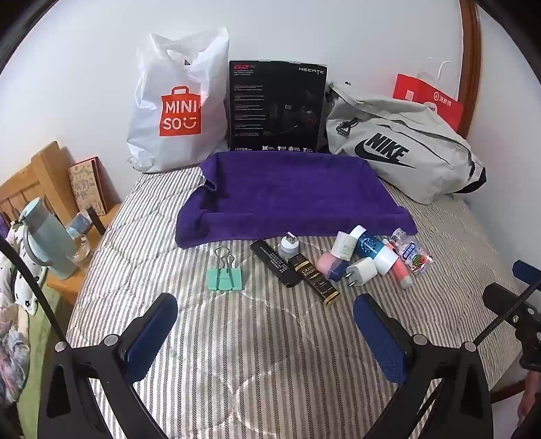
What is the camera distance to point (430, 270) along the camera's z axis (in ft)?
0.86

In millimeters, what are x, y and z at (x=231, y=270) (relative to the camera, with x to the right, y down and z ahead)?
(-45, 60, 239)

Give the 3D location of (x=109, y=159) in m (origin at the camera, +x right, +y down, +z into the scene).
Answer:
(-0.543, -0.216, 0.538)

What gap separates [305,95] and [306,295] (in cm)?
40.6

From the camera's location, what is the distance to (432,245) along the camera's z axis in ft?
0.98

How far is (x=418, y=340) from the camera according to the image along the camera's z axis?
2.32 inches

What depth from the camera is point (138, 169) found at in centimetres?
41.5

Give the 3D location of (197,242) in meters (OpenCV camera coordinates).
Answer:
(-0.103, 0.032, 0.284)

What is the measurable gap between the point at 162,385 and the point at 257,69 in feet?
1.76

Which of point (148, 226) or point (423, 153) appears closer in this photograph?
point (148, 226)

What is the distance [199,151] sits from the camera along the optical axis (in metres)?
0.42

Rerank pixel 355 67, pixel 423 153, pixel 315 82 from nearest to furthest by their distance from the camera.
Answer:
pixel 423 153, pixel 315 82, pixel 355 67

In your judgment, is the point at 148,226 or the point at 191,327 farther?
the point at 148,226

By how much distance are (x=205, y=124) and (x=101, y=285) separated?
1.147ft

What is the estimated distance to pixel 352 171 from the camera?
1.433 ft

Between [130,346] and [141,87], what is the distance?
0.47 m

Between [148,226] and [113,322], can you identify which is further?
[148,226]

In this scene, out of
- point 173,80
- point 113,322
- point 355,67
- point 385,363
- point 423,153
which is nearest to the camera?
point 385,363

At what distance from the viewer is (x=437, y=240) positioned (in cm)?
31.1

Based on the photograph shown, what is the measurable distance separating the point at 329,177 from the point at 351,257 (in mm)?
203

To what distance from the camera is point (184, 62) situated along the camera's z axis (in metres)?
0.33

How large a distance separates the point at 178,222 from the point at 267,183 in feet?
0.63

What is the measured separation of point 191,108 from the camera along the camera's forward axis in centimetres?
34.0
